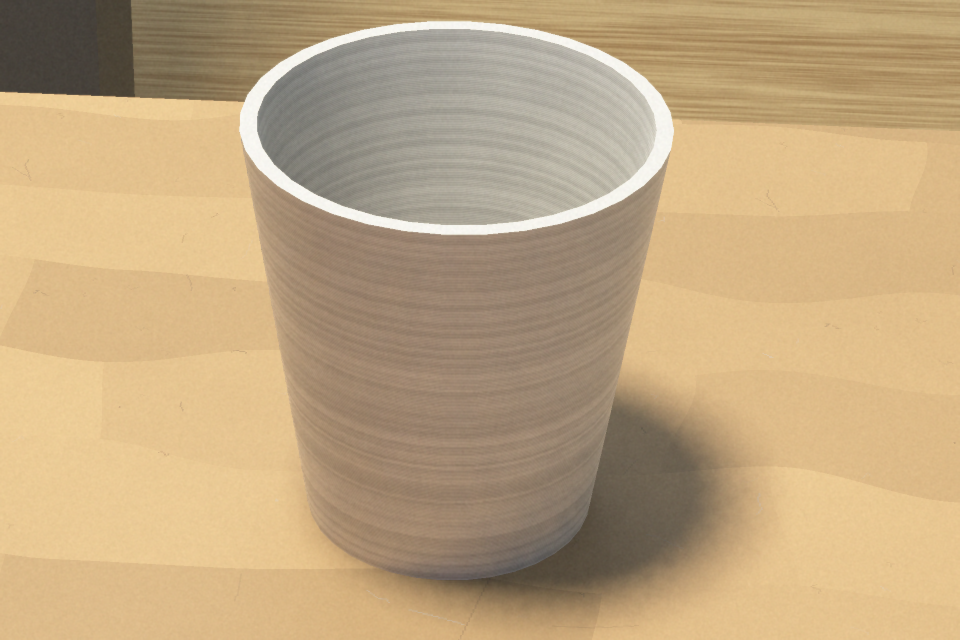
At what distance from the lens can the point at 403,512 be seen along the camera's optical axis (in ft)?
1.893

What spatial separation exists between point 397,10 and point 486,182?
78.19 inches

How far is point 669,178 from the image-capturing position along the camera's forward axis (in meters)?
0.710

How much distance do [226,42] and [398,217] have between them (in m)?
1.938

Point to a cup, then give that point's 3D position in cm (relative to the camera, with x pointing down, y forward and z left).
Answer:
(453, 324), at (0.1, 54.6, 0.4)

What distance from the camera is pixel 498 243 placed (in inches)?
21.07

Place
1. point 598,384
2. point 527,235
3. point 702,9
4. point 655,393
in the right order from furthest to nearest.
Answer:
1. point 702,9
2. point 655,393
3. point 598,384
4. point 527,235

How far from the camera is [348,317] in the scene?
1.810 ft

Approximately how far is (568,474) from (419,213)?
62 mm

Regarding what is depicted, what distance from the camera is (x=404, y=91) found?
0.598m

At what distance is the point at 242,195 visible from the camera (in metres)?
0.700

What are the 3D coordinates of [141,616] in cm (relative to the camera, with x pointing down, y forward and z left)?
(5.3, 57.6, 6.1)

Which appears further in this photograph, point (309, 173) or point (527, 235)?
point (309, 173)

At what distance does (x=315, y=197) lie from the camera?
54.2cm

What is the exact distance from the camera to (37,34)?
71.85 inches

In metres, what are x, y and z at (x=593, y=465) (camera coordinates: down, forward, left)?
(0.027, 0.591, -0.021)

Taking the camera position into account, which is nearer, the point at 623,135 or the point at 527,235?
the point at 527,235
